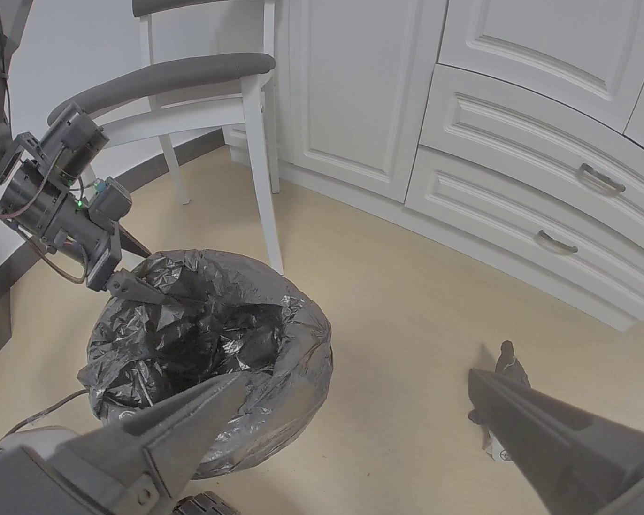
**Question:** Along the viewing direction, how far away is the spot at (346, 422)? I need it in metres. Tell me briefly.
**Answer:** It's roughly 0.357 metres from the lens.

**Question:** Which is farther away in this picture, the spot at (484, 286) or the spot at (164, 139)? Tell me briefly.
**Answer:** Looks like the spot at (164, 139).

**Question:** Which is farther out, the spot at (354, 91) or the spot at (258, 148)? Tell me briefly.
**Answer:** I'd go with the spot at (354, 91).

